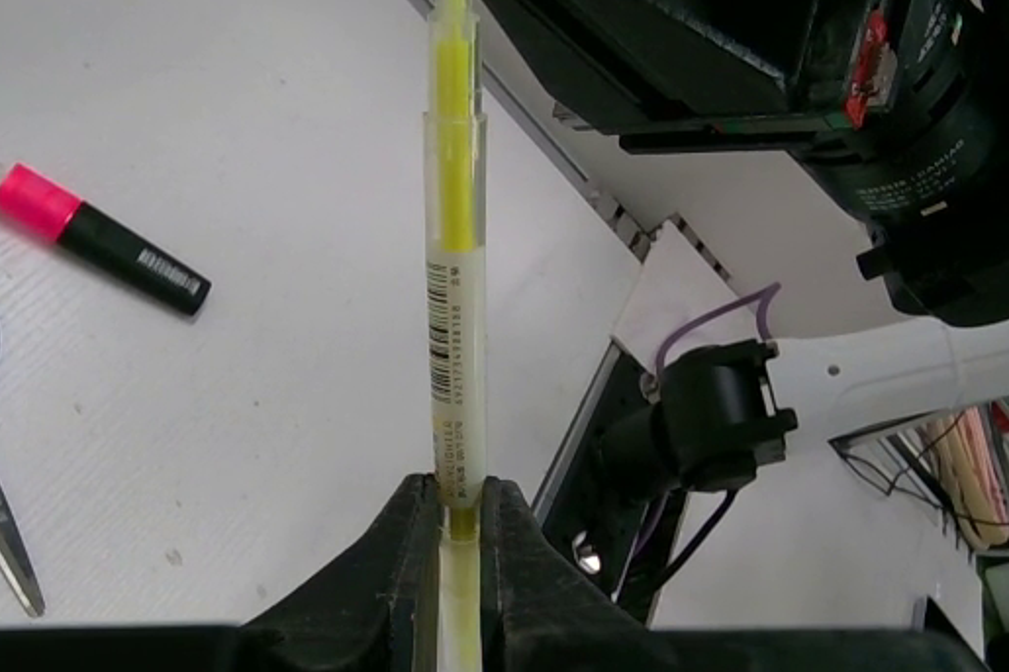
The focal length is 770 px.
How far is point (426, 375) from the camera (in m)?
0.501
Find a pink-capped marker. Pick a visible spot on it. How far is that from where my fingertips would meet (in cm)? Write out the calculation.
Where the fingertips would meet: pixel (467, 492), depth ≈ 14.9 cm
Pink-capped marker: pixel (32, 200), depth ≈ 36.4 cm
Forward = object depth − fingertip depth = 36.4 − 14.9 = 21.5 cm
Right of the fingertips ≈ -21.7 cm
Down from the fingertips ≈ -11.6 cm
Total distance = √(forward² + right² + down²) = √(21.5² + (-21.7)² + (-11.6)²) = 32.7 cm
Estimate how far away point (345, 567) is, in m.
0.097
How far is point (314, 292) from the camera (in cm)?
46.8
